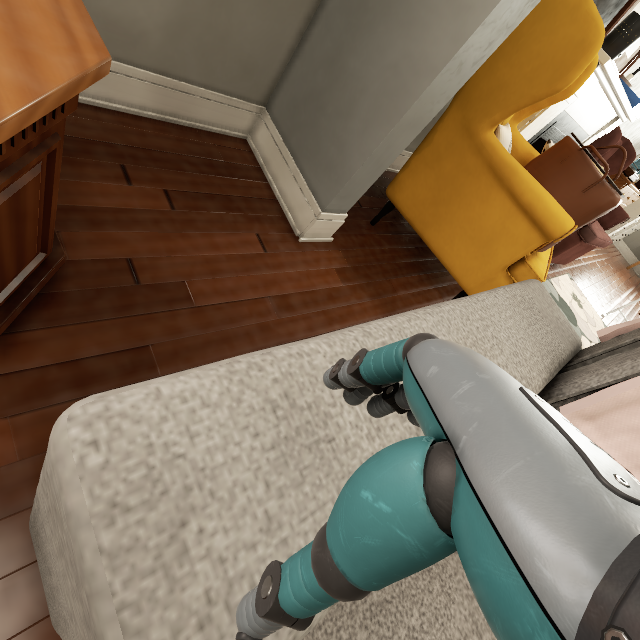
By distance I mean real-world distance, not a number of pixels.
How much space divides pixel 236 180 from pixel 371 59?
59.1cm

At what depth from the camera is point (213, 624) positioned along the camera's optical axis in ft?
0.60

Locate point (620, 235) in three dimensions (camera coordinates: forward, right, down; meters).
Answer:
(5.913, 4.898, -1.377)

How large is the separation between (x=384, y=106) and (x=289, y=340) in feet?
2.46

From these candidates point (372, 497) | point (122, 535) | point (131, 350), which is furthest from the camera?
point (131, 350)

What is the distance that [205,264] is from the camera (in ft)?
3.52

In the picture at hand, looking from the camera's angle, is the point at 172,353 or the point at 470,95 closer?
the point at 172,353

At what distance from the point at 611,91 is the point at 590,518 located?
2676 millimetres

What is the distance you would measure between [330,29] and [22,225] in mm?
1099

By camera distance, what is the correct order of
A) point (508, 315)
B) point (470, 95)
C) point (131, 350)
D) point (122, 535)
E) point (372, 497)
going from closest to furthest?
point (372, 497)
point (122, 535)
point (508, 315)
point (131, 350)
point (470, 95)

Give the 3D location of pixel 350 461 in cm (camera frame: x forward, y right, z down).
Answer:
(28.0, 2.4, 10.9)

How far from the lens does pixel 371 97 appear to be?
42.99 inches

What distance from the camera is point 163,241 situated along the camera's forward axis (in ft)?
3.37

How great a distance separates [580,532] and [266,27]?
1485mm

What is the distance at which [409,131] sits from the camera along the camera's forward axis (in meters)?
1.11

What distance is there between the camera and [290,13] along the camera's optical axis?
45.55 inches

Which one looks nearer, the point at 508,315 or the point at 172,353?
the point at 508,315

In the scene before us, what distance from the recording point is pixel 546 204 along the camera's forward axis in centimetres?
127.4

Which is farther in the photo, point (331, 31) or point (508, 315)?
point (331, 31)

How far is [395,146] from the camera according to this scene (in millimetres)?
1145

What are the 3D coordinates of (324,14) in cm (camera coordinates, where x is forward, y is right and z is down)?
(116.4, 1.4, -98.0)

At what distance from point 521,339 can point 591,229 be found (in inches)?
118.45

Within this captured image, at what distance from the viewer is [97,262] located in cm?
88.7
